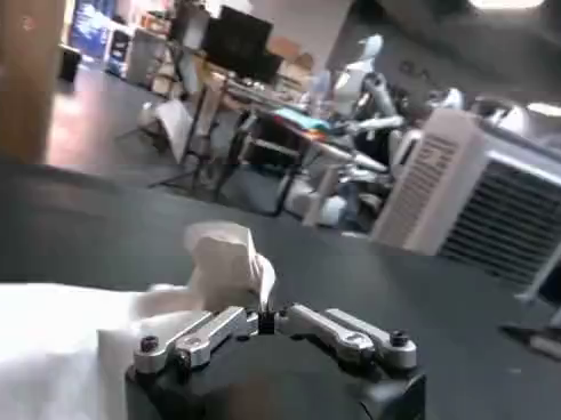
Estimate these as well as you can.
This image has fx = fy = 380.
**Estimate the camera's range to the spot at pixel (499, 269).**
~5.1 feet

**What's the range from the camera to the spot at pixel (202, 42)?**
~9.7 feet

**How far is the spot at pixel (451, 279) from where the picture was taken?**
~2.5 feet

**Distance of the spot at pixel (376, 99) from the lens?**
~9.8 feet

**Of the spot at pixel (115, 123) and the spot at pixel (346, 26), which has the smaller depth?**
the spot at pixel (115, 123)

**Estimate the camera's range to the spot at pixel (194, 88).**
~12.4 feet

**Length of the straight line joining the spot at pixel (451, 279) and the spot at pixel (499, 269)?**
~3.1 feet

